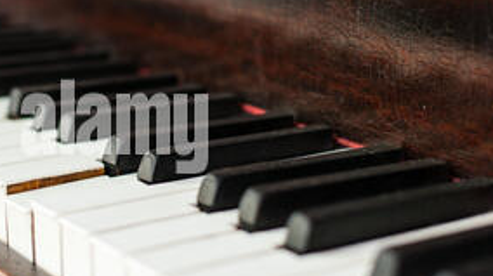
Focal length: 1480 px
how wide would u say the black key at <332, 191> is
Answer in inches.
0.4in

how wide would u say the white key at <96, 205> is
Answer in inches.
1.1in

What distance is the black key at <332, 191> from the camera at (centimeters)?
54.8cm

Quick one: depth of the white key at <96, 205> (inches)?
22.2in

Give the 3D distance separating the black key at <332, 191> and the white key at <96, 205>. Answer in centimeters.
8.9cm

